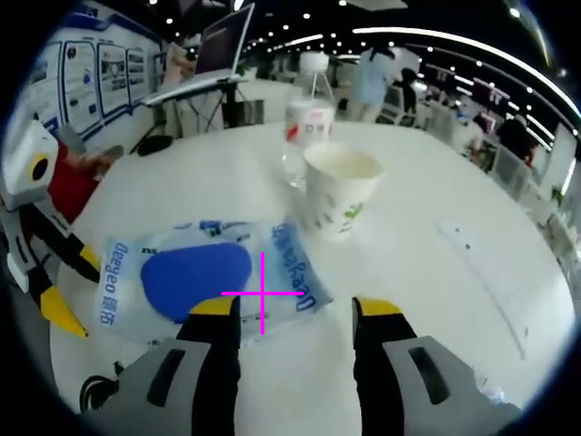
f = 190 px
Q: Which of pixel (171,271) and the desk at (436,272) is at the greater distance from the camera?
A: the desk at (436,272)
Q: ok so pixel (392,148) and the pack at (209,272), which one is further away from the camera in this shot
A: pixel (392,148)
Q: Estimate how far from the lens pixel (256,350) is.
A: 11.1 centimeters
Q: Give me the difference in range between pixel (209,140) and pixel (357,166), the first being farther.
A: 22.4 centimeters
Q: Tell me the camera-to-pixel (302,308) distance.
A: 12.6 centimeters
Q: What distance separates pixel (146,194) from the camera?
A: 23.6 centimeters
